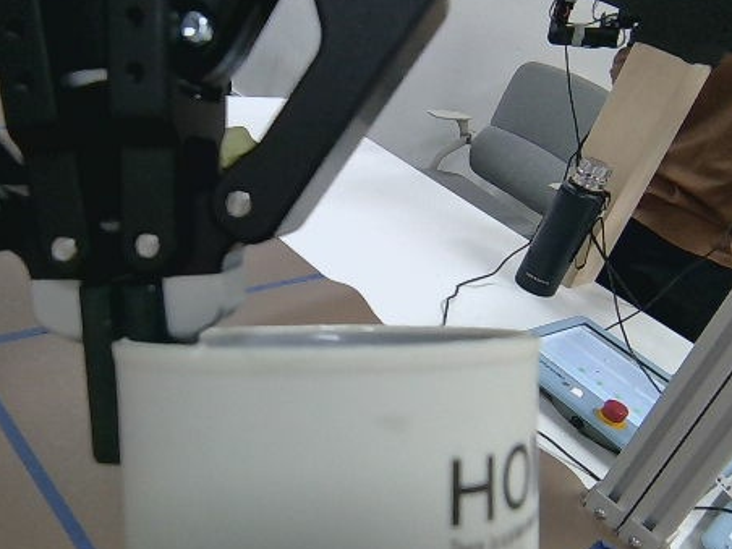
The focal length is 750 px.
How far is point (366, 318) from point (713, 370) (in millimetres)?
343

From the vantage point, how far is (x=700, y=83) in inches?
47.57

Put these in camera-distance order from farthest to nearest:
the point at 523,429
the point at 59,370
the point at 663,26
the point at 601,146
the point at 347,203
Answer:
the point at 347,203, the point at 601,146, the point at 663,26, the point at 59,370, the point at 523,429

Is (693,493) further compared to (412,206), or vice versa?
(412,206)

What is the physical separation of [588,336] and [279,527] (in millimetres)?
1037

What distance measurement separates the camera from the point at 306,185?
0.506 ft

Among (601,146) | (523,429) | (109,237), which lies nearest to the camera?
(523,429)

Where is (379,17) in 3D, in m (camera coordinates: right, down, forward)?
(0.002, -0.049, 0.145)

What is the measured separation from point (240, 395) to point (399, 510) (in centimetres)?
3.3

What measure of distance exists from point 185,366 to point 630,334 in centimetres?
117.1

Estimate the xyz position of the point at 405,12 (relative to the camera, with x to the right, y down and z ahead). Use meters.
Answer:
(0.007, -0.050, 0.144)

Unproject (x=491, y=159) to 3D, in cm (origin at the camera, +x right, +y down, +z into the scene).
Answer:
(42.8, -39.4, 262.7)

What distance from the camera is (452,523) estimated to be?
0.131 meters

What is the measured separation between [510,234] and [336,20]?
132.6cm

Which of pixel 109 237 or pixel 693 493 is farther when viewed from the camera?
pixel 693 493

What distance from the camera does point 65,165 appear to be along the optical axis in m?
0.161

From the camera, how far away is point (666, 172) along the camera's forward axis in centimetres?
153.7

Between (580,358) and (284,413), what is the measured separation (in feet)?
3.158

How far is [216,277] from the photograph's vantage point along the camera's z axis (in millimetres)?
164

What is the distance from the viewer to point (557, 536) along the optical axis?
23.55 inches

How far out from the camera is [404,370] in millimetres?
127

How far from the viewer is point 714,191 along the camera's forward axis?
148.2 centimetres

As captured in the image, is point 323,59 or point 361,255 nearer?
point 323,59
